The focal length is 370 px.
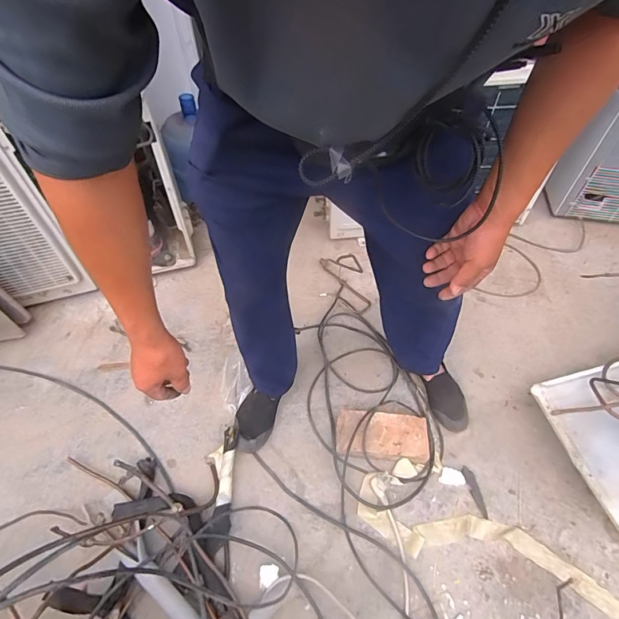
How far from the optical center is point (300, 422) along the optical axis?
3.542 feet

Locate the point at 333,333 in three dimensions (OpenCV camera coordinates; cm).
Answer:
(8.0, 8.2, 126.1)

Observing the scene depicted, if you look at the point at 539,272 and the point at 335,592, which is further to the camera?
the point at 539,272

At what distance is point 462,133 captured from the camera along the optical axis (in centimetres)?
41.9

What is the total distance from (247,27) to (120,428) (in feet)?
3.66

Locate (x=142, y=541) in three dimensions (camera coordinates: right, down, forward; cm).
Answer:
(-37.5, 52.2, 84.2)

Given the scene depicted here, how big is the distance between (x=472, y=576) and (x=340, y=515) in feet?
1.05

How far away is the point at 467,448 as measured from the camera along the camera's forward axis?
102.8 cm

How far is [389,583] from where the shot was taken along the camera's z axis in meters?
0.84

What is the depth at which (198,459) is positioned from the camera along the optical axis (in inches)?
39.87

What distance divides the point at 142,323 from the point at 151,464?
692 millimetres

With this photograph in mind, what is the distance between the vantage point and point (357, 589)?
83.8cm

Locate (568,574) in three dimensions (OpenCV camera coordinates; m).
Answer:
(0.590, 0.603, 0.851)

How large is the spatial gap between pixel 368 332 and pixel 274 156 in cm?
84.0

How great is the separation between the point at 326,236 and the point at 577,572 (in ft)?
4.16

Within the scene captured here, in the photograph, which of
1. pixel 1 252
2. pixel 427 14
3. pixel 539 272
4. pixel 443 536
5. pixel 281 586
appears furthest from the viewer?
pixel 539 272

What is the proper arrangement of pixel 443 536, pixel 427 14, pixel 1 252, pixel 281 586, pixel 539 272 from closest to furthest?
pixel 427 14 → pixel 281 586 → pixel 443 536 → pixel 1 252 → pixel 539 272

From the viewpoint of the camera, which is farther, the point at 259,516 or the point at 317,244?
the point at 317,244

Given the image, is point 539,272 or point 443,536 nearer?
point 443,536

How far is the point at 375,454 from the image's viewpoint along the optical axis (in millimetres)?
985

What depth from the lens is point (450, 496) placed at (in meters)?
0.96

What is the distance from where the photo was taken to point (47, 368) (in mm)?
1201

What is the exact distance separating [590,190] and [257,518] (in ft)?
5.84
